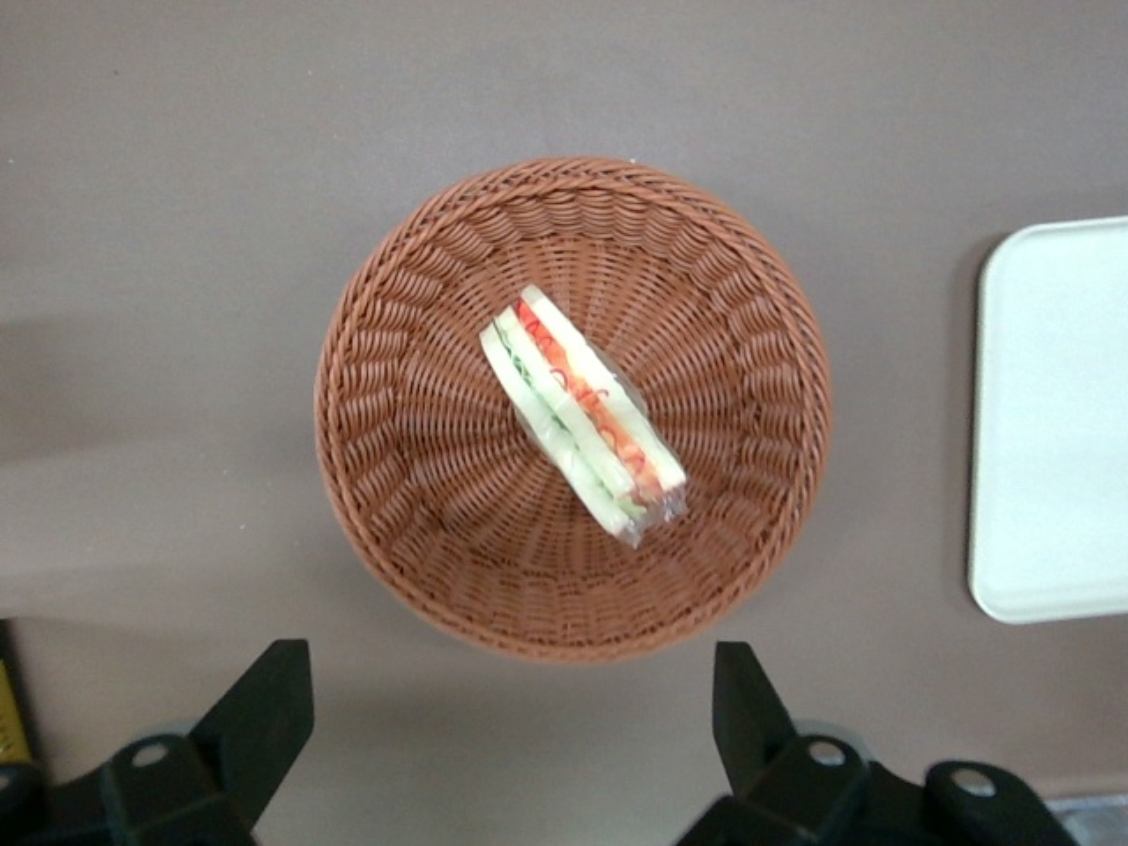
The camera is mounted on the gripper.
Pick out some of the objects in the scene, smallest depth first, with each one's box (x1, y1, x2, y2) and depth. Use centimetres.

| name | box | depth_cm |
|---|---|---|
| wrapped sandwich | [481, 286, 686, 546] | 34.7 |
| brown wicker basket | [315, 159, 830, 661] | 43.8 |
| white plastic tray | [969, 217, 1128, 624] | 46.6 |

